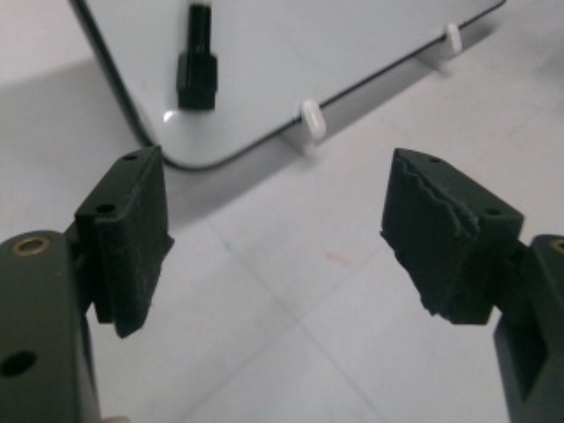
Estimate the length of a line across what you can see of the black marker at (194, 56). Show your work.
Physical size ≈ 1.6 cm
Edge pixels: (180, 56), (215, 56)
Apparent size = 215 − 180 = 35 px
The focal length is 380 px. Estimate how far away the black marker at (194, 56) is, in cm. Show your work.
Depth = focal length × physical size / apparent size = 380 × 1.6 / 35 = 17.4 cm
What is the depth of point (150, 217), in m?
0.095
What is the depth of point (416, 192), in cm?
9.6
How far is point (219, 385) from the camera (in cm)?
15.5
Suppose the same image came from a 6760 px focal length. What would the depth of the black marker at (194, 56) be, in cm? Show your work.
Depth = focal length × physical size / apparent size = 6760 × 1.6 / 35 = 309.0 cm
